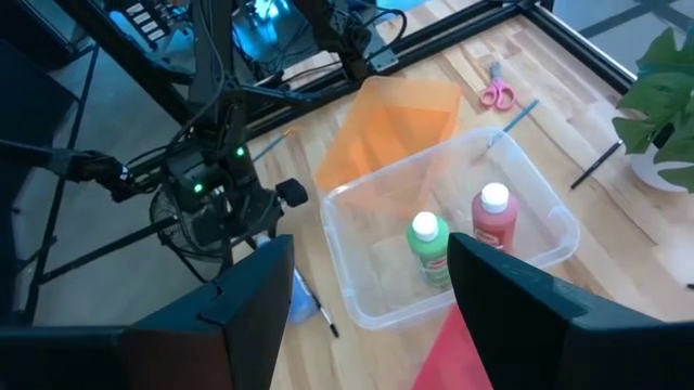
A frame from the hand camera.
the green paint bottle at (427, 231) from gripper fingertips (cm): 29
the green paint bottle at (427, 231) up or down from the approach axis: down
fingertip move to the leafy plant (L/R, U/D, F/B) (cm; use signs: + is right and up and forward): (32, 2, 29)
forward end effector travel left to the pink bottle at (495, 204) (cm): 25
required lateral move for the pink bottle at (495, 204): right
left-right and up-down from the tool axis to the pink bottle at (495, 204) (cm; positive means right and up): (15, -9)
